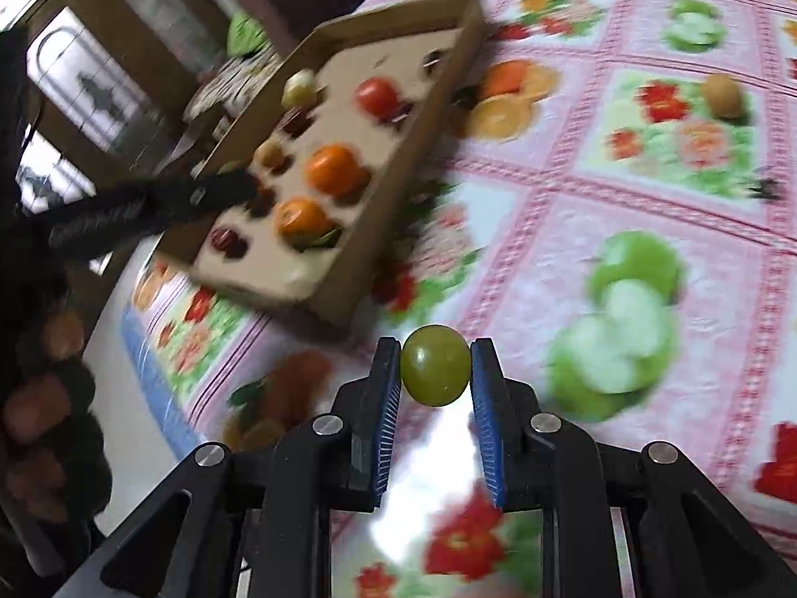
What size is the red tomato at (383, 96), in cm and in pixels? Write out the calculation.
Actual size ~ 2.8 cm
Opposite edges: (361, 109), (396, 89)
Size in pixels = sqrt((396 - 361)**2 + (109 - 89)**2) = 40 px
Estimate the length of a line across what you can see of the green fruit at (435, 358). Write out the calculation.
Actual size ~ 2.5 cm
Opposite edges: (435, 325), (435, 406)
Size in pixels = 406 - 325 = 81 px
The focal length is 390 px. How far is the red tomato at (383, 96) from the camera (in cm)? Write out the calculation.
Distance from the camera = focal length * actual size / size in pixels = 390 * 2.8 / 40 = 27.3 cm
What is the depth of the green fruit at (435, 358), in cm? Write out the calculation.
Distance from the camera = focal length * actual size / size in pixels = 390 * 2.5 / 81 = 12.0 cm
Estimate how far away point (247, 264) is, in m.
0.258
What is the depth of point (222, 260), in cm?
27.5
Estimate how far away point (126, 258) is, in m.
2.427
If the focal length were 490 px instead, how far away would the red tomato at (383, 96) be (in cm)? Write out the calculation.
Distance from the camera = focal length * actual size / size in pixels = 490 * 2.8 / 40 = 34.3 cm
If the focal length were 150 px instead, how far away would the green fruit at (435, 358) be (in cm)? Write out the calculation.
Distance from the camera = focal length * actual size / size in pixels = 150 * 2.5 / 81 = 4.6 cm
